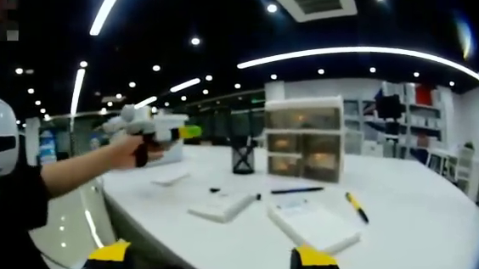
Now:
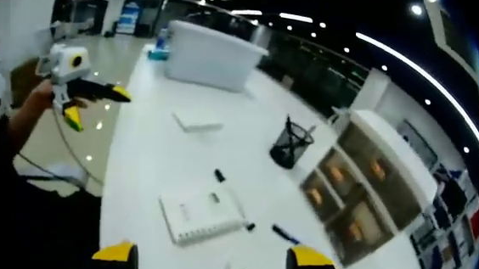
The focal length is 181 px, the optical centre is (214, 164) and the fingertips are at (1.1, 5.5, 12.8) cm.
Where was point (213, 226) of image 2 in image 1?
[239, 201]
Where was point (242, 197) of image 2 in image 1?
[239, 191]
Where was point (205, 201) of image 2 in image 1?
[220, 198]
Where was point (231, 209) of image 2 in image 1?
[240, 193]
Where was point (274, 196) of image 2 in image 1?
[257, 183]
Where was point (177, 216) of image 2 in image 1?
[211, 209]
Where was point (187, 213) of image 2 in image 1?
[215, 205]
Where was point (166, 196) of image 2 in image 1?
[193, 207]
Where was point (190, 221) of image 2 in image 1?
[223, 206]
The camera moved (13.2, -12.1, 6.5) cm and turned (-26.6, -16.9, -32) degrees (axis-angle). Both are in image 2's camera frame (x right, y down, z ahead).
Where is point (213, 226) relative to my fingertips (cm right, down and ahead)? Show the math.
Same point in image 1: (239, 201)
Lens distortion: small
Without the rotation = (239, 201) rotated by (26.6, 16.9, 32) degrees = (293, 143)
Shift in y = 143 − 226 = -83 px
Pixels from centre = 143 − 164 = -21 px
Depth = (focal length × move down − pixels from centre × move ahead) ÷ shift = (181 × (-12.1) − (-21) × 6.5) ÷ (-83) = (-2190.1 − (-136.5)) ÷ (-83) = -2053.6 ÷ (-83) = 24.7 cm
Right of the camera ≈ -0.2 cm
Down from the camera ≈ 8.9 cm
Offset = (right, down, depth) − fingertips = (-0.2, 8.9, 24.7) − (1.1, 5.5, 12.8) = (-1.3, 3.4, 11.9) cm
Would closing now pinch that exact spot? no
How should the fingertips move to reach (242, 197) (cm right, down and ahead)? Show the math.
Same point in image 1: (239, 191)
Lens distortion: small
Without the rotation = (239, 191) rotated by (26.6, 16.9, 32) degrees = (301, 134)
Shift in y = 134 − 197 = -63 px
Pixels from centre = 134 − 164 = -30 px
Depth = (focal length × move down − pixels from centre × move ahead) ÷ shift = (181 × (-12.1) − (-30) × 6.5) ÷ (-63) = (-2190.1 − (-195)) ÷ (-63) = -1995.1 ÷ (-63) = 31.7 cm
Right of the camera = (x − centre x) × depth ÷ focal length = (242 − 214) × 31.7 ÷ 181 = 4.9 cm
Down from the camera = (y − centre y) × depth ÷ focal length = (197 − 164) × 31.7 ÷ 181 = 5.8 cm
Offset = (right, down, depth) − fingertips = (4.9, 5.8, 31.7) − (1.1, 5.5, 12.8) = (3.8, 0.3, 18.9) cm
Would closing now pinch that exact spot? no
